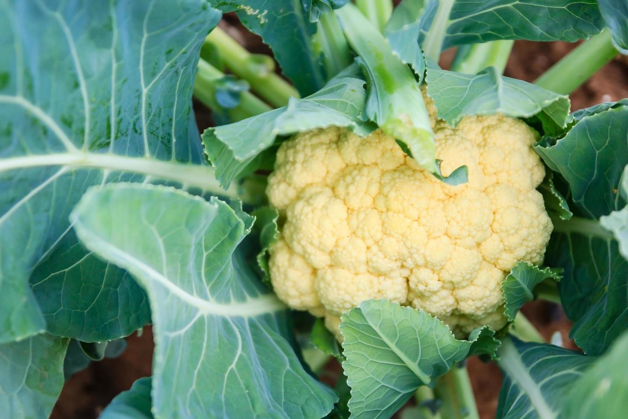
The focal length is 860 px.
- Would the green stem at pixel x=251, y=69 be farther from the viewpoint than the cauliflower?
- yes
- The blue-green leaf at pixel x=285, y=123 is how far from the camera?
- ~16.3 inches
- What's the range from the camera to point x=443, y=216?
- ~18.4 inches
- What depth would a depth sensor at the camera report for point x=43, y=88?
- ~16.2 inches
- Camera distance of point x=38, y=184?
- ~16.8 inches
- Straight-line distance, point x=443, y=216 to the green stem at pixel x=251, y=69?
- ~8.4 inches
